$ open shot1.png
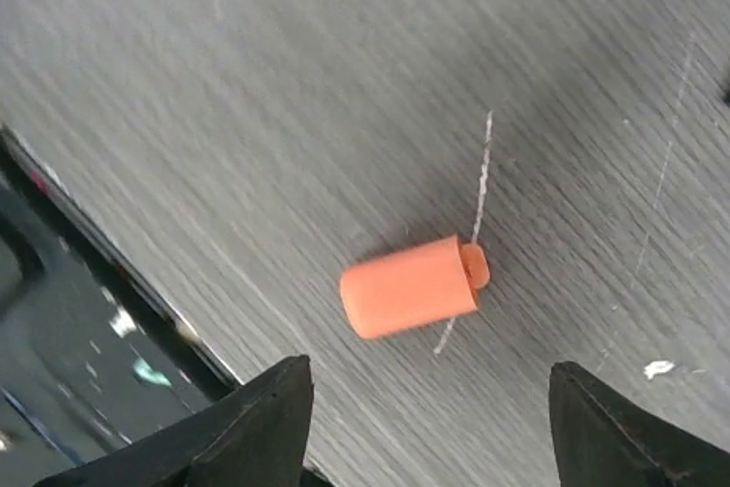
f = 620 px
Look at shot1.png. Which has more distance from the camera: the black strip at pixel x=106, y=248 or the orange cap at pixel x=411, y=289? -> black strip
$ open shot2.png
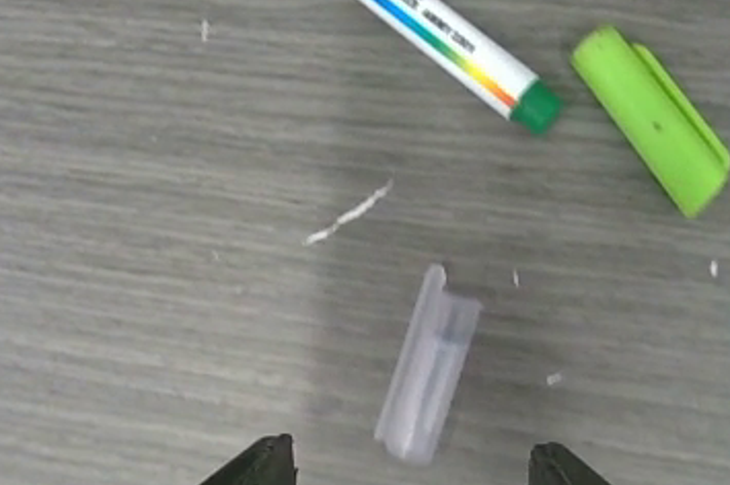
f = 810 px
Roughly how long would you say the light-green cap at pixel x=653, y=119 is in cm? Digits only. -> 4.1
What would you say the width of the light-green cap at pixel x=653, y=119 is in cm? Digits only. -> 1.5
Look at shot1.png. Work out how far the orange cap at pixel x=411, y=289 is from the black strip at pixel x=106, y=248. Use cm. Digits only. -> 11.5
